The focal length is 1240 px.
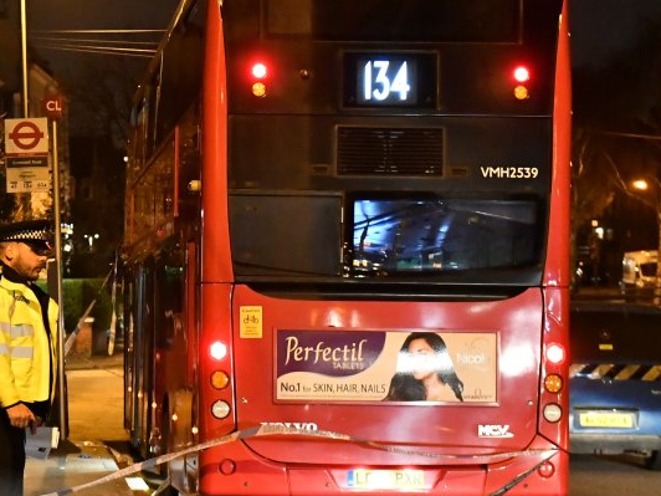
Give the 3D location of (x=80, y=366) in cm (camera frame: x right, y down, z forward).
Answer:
(-604, 285, 2970)

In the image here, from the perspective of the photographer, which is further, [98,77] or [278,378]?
[98,77]

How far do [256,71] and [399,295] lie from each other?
1.83 metres

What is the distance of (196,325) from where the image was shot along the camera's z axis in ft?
28.8

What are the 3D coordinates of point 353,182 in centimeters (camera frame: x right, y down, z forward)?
(16, -45, 858)

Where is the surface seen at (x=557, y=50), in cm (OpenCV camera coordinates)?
(157, -137, 872)

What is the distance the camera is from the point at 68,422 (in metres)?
18.5

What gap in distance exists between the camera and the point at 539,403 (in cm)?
875

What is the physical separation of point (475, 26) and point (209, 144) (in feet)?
6.65

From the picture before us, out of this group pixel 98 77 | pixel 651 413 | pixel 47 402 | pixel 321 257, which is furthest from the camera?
pixel 98 77

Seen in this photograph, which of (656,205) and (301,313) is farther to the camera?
(656,205)

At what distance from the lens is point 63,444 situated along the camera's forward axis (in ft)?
47.7

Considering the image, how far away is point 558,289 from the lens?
8.70 meters

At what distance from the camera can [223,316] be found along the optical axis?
8.57 metres

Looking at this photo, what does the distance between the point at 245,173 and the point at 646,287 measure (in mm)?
57179

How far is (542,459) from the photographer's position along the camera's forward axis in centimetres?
875

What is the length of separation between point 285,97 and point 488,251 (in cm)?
178

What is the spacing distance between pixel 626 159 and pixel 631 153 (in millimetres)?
383

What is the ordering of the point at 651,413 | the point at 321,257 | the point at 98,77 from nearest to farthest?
the point at 321,257 → the point at 651,413 → the point at 98,77

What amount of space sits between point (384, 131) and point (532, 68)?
1.11 meters

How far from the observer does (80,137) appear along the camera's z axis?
2837 inches

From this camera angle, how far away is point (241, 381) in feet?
28.3

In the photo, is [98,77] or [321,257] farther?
[98,77]
